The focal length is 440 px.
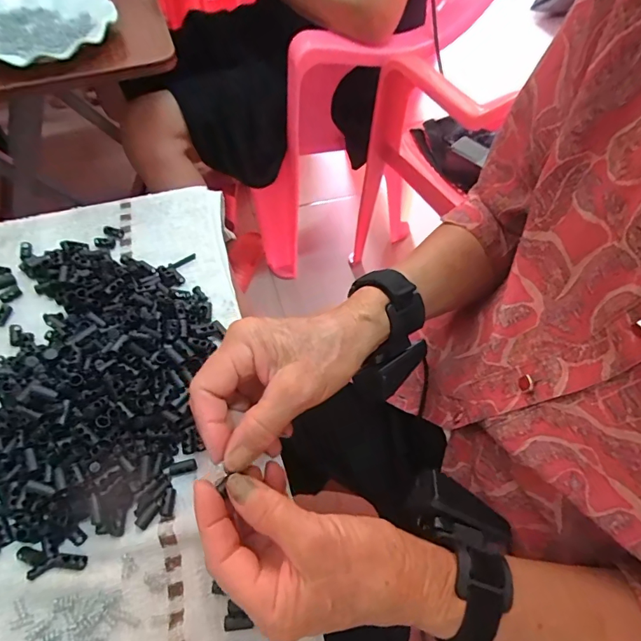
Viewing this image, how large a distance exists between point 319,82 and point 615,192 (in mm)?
574

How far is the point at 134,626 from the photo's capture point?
0.267 m

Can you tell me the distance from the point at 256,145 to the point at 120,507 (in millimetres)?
682

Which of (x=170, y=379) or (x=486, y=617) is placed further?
(x=170, y=379)

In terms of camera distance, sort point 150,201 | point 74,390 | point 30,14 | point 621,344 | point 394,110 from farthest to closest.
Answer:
point 394,110
point 30,14
point 150,201
point 74,390
point 621,344

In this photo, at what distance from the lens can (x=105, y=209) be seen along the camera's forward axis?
470 mm

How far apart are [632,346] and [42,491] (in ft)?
1.204

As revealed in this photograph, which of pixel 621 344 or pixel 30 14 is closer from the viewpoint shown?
pixel 621 344

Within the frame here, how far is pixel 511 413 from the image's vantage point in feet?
0.931

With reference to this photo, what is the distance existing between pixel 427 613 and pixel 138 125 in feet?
2.404

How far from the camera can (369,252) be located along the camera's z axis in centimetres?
111.5

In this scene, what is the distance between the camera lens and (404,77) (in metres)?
0.692

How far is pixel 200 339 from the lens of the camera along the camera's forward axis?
366mm

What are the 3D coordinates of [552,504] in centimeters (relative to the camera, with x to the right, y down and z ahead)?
(15.6, 12.4, 28.7)

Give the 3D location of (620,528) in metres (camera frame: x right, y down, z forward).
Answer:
(0.174, 0.120, 0.245)

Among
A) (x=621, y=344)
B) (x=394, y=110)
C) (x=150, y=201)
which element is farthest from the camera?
(x=394, y=110)

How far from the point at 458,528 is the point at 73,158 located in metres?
1.281

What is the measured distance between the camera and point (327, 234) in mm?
1266

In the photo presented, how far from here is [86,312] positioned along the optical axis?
37.8 centimetres

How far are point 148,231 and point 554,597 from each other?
448 millimetres

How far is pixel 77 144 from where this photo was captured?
1168 mm

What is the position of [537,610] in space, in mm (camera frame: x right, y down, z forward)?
(124, 166, 240)
